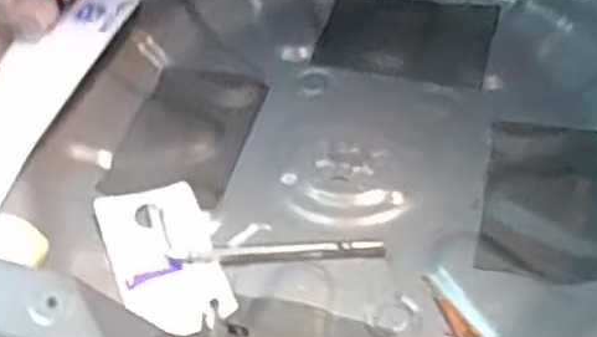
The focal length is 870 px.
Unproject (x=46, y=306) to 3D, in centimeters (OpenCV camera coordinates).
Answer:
(-20.3, 11.1, 69.8)

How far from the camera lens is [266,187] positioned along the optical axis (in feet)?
3.382

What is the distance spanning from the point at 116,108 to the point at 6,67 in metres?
0.144

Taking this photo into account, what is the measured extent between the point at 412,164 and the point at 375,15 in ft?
0.934

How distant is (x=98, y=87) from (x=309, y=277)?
1.273 feet

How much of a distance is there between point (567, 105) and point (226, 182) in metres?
0.419

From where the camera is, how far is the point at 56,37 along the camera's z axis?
1.131 meters

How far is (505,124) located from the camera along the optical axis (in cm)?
106.3

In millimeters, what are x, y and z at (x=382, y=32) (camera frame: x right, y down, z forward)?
(114, -181, 1204)

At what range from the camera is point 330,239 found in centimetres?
96.2

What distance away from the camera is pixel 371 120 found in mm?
1092

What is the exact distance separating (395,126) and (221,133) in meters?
0.215

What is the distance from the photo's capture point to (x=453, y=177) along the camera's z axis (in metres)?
1.023

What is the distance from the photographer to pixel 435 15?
121.8 cm

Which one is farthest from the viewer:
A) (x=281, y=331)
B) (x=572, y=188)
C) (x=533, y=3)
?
(x=533, y=3)

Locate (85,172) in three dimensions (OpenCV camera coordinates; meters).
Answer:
(-0.256, 0.005, 1.055)

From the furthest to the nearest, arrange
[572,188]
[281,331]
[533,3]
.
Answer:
[533,3] → [572,188] → [281,331]

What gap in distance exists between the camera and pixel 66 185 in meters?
1.038

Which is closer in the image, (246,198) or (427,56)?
(246,198)

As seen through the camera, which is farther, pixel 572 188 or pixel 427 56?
pixel 427 56

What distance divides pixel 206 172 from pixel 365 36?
0.995 ft

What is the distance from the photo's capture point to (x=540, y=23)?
1.131m

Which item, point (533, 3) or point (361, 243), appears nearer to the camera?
point (361, 243)
